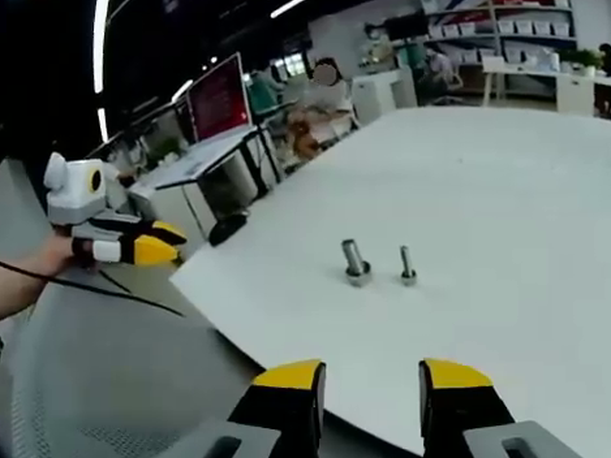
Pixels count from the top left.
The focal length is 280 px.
farther from camera: the spot at pixel <314, 113> than the bolt at <407, 267>?

Yes.

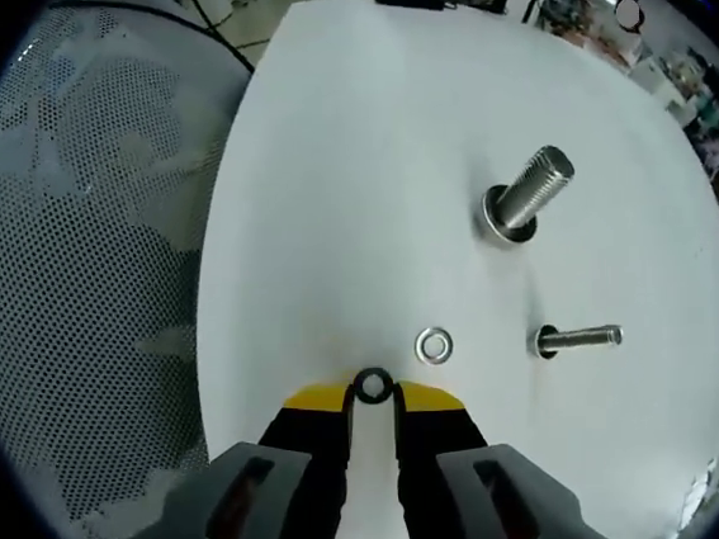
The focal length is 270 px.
farther from camera: the white worktop at <344, 190> than the large threaded stud at <529, 194>?

Yes.

